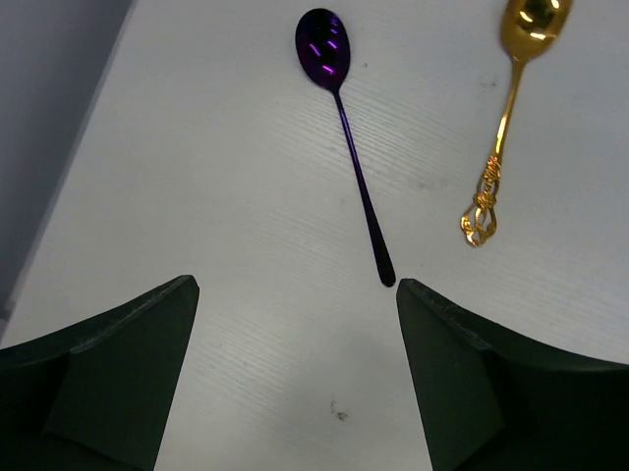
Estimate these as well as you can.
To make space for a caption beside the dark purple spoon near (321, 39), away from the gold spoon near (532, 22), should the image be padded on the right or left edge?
left
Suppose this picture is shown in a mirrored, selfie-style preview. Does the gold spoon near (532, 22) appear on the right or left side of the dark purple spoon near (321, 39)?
left
